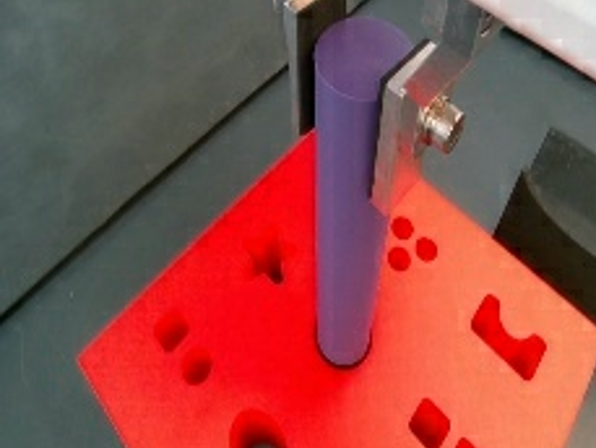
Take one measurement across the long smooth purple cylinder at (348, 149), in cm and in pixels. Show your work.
Actual size ≈ 14.3 cm
Edges: (322, 352), (366, 19)
Size in the image = sqrt((366 - 322)^2 + (352 - 19)^2) = 336 px
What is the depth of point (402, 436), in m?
0.220
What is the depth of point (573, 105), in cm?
42.0
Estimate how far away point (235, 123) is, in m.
0.396
